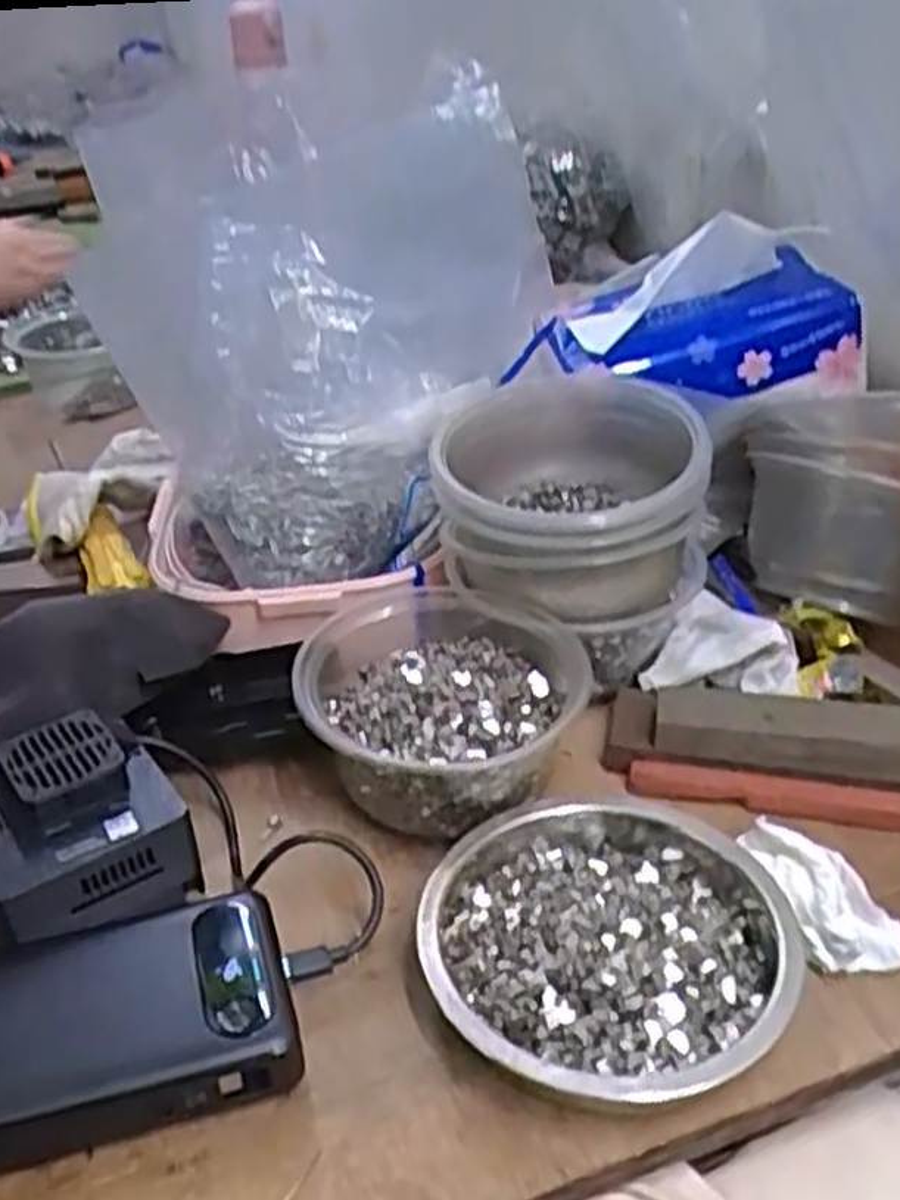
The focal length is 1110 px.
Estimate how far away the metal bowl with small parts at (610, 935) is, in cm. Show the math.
Endpoints: (416, 954), (806, 954)
Actual size ~ 13.5 cm
Size in the image = 806 - 416 = 390 px
Depth = focal length * actual size / size in the image = 1110 * 13.5 / 390 = 38.4 cm
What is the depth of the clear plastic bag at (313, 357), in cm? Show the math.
Endpoints: (283, 69), (283, 586)
Actual size ~ 25.1 cm
Size in the image = 586 - 69 = 517 px
Depth = focal length * actual size / size in the image = 1110 * 25.1 / 517 = 53.9 cm
